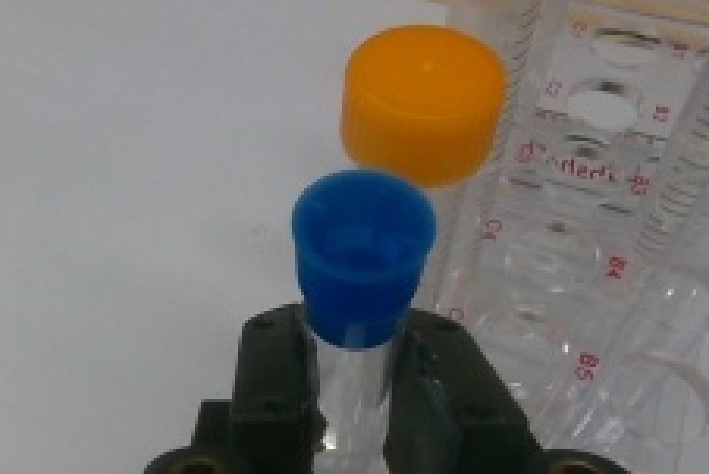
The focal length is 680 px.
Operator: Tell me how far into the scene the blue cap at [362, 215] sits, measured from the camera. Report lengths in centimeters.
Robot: ~7.3 centimeters
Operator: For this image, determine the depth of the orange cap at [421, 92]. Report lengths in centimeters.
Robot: ~8.5 centimeters
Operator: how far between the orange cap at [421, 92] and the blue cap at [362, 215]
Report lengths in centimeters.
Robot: ~2.3 centimeters
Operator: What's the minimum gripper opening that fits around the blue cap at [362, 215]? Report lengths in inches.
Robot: ~0.5 inches
